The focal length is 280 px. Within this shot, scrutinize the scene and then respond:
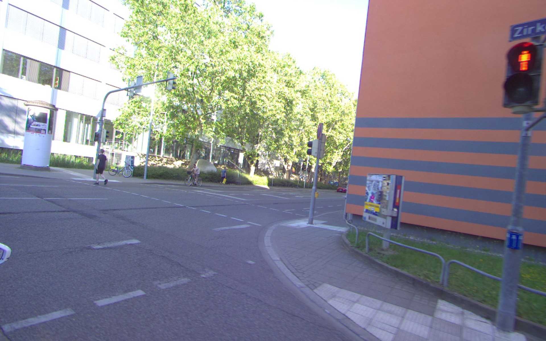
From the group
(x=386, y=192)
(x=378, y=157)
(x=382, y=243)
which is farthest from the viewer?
(x=378, y=157)

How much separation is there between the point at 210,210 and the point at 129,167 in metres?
14.1

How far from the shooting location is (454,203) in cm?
721

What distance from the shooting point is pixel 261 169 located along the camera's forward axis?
5487 centimetres

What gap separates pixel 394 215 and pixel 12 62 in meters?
38.1

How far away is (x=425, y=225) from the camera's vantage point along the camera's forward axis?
7.50 meters

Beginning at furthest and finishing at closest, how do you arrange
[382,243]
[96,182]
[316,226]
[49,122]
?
[49,122], [96,182], [316,226], [382,243]

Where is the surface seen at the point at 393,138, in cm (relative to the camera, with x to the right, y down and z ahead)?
(340, -110, 800)

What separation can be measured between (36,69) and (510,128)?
3458 centimetres

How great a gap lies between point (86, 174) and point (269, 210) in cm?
1551

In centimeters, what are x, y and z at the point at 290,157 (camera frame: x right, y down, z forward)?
(243, -304, 4193)

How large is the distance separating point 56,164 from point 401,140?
2436cm

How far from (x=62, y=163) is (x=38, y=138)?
5069mm

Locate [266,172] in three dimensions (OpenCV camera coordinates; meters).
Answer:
(-1.54, -0.95, 52.73)

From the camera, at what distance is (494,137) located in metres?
6.85

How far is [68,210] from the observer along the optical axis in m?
7.32

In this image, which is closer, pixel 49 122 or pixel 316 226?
pixel 316 226

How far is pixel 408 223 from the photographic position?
7.73 metres

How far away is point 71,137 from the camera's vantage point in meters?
29.6

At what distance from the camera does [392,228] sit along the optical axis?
17.7 feet

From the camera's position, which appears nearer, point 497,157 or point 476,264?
point 476,264

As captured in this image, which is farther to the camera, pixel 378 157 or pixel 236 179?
pixel 236 179

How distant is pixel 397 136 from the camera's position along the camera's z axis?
7.94m
